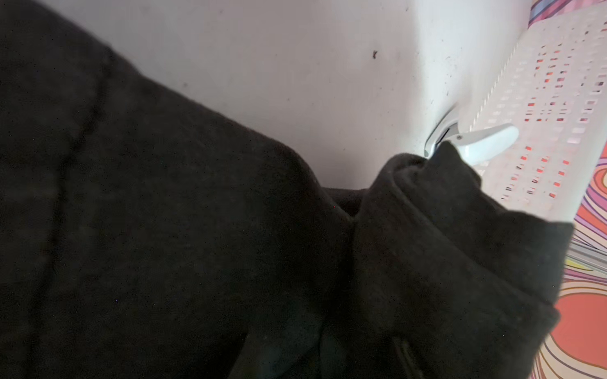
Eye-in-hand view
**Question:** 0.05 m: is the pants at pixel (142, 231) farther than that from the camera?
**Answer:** Yes.

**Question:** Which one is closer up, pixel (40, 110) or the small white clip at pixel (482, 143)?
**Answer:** The nearer one is pixel (40, 110).

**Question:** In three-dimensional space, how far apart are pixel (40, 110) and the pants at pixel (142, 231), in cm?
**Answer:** My estimate is 3 cm.

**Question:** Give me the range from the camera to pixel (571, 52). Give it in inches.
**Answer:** Maybe 10 in.

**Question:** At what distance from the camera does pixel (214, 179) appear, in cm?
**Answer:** Looks like 9 cm.

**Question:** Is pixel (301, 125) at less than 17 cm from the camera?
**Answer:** Yes.

